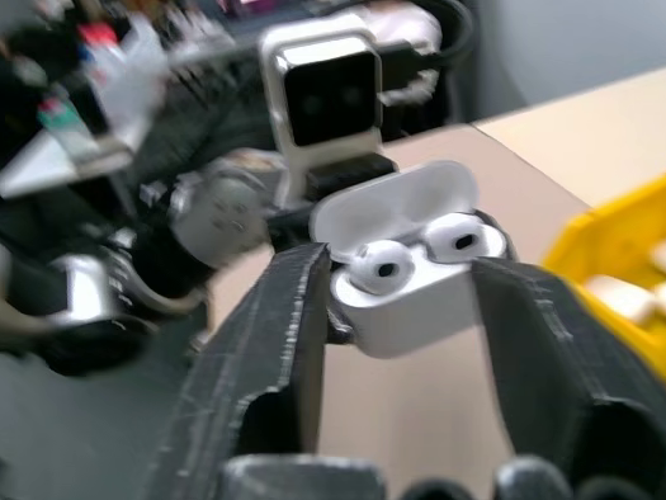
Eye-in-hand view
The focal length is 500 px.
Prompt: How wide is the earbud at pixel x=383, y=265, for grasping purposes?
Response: 1.5cm.

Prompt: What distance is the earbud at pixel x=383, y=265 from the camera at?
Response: 13.6cm.

